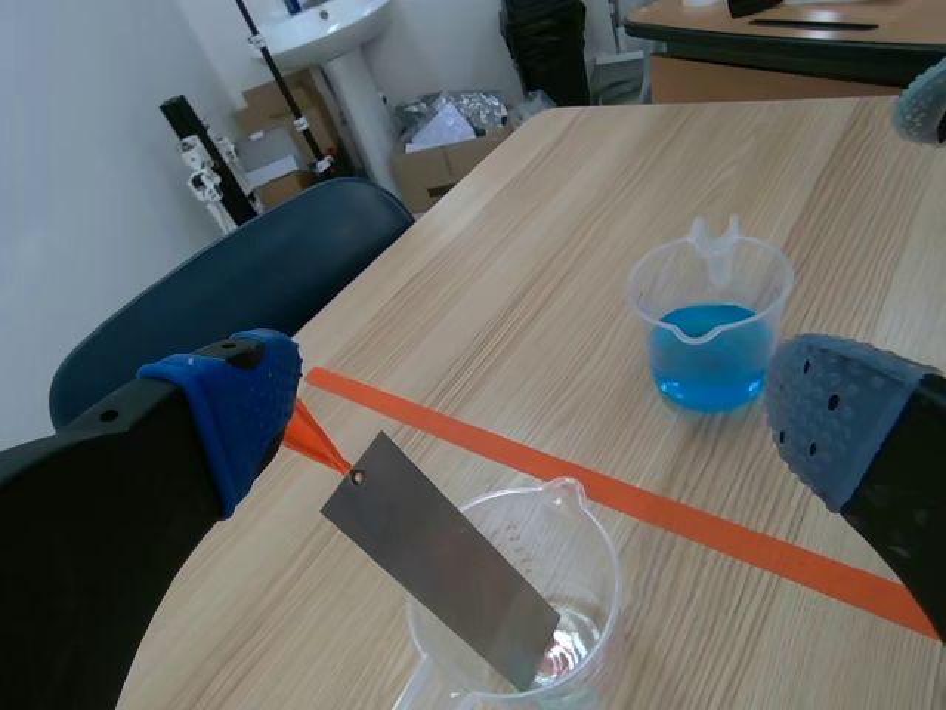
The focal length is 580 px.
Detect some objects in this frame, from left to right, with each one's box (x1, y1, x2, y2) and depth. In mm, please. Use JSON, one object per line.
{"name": "dark blue chair", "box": [50, 179, 414, 429], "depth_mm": 650}
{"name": "brown wooden desk", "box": [120, 99, 946, 710], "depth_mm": 525}
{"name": "cardboard box", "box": [236, 70, 341, 163], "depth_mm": 2310}
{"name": "cardboard box", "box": [256, 170, 316, 210], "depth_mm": 2252}
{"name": "white pedestal sink", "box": [260, 0, 398, 194], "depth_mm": 2010}
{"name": "orange tape strip", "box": [306, 368, 939, 640], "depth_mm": 274}
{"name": "cardboard box", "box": [392, 126, 511, 213], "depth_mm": 2263}
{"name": "clear plastic measuring cup", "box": [395, 478, 624, 710], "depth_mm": 282}
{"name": "black trash bin", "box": [501, 0, 590, 106], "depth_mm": 2250}
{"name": "brown wooden desk", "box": [625, 0, 946, 102], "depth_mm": 651}
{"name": "clear plastic measuring cup", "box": [628, 216, 794, 411], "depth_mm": 409}

